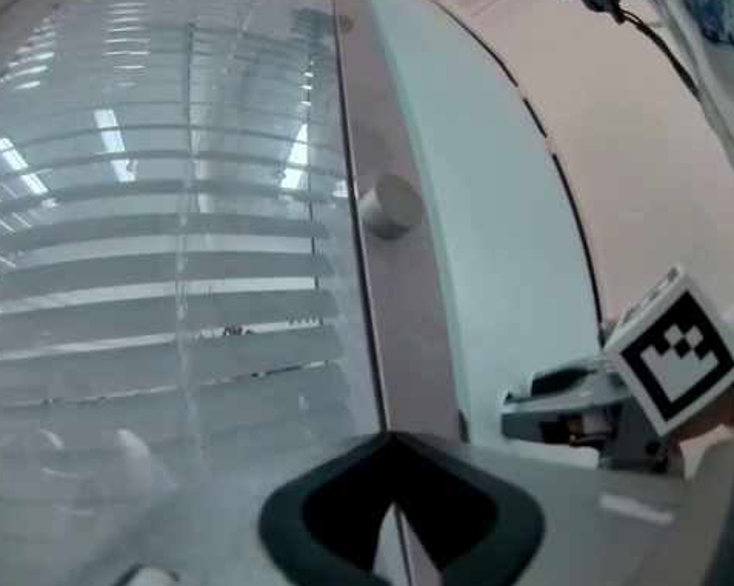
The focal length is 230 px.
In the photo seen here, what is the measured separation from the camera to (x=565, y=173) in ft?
2.082

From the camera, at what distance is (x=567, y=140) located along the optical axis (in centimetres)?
66.5

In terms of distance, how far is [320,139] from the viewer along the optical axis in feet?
0.471

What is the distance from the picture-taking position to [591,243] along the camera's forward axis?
58.3 cm

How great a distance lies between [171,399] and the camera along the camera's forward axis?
0.305 ft

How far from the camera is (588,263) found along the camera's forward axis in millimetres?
576

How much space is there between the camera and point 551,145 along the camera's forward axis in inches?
25.71

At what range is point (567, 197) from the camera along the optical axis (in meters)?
0.611

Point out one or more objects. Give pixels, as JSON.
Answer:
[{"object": "strip", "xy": [403, 345]}, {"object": "frosted panel", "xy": [510, 239]}, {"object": "glass door", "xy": [188, 268]}, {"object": "round knob", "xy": [388, 208]}]
